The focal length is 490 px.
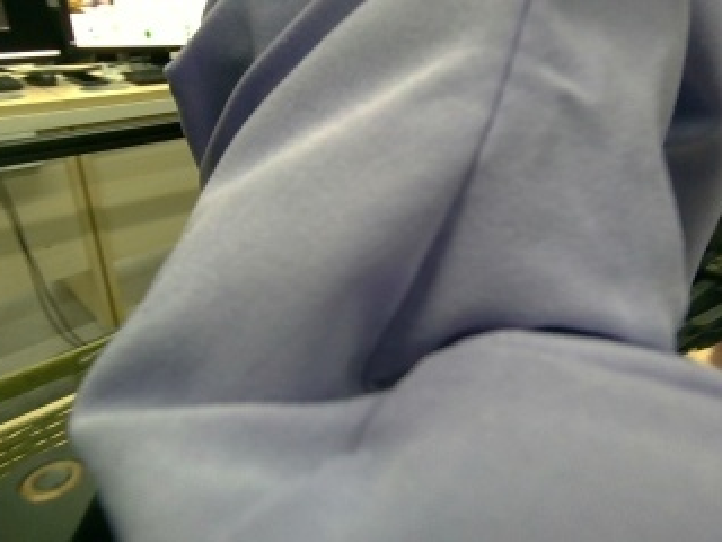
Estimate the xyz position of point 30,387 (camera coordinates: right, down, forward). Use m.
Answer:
(-0.237, 0.083, 0.338)

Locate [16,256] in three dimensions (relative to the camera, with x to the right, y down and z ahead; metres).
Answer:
(-0.901, -0.038, 1.230)

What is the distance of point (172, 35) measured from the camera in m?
1.671

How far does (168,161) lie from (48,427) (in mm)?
1279

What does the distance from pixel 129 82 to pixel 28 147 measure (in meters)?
0.625

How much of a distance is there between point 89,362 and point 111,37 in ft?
5.083

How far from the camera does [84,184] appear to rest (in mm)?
1313

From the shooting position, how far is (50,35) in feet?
4.729

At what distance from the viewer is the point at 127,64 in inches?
62.75

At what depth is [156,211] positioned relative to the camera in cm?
153.6

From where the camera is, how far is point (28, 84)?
51.39 inches

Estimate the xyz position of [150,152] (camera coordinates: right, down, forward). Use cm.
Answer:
(-63.7, -35.8, 144.5)

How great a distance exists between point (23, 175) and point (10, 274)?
26.6 centimetres

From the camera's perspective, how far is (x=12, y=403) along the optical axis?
1.108ft

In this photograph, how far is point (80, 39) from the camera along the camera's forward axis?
4.817 ft

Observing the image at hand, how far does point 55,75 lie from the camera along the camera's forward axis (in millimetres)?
1387
